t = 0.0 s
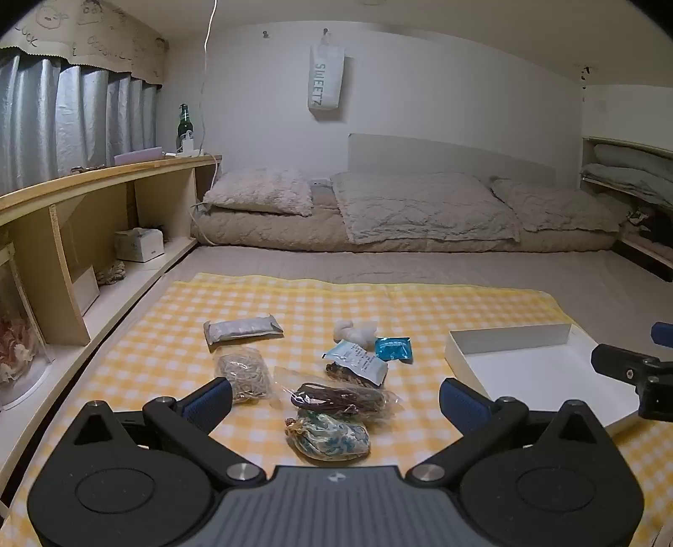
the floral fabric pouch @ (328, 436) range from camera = 316 millimetres
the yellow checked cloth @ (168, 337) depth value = 517 millimetres
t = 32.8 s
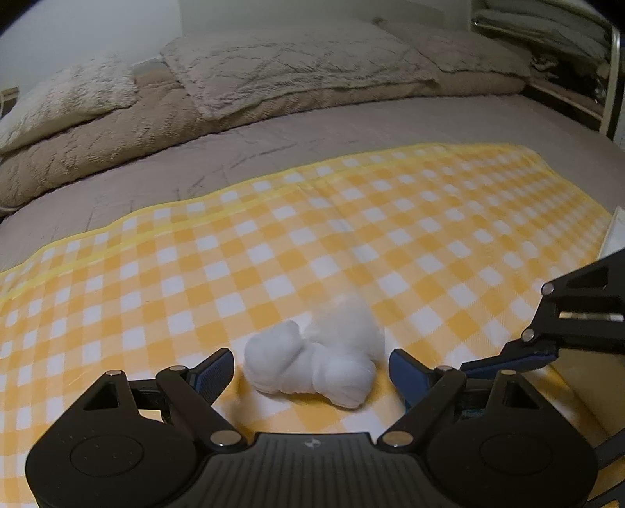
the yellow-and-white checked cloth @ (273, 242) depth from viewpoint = 253 millimetres
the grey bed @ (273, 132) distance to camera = 468 millimetres
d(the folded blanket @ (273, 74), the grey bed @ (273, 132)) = 180 millimetres
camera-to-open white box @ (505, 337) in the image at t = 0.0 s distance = 523 millimetres
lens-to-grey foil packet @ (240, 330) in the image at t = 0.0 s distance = 536 millimetres
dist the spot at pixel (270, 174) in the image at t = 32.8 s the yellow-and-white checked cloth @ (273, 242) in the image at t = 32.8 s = 131 millimetres
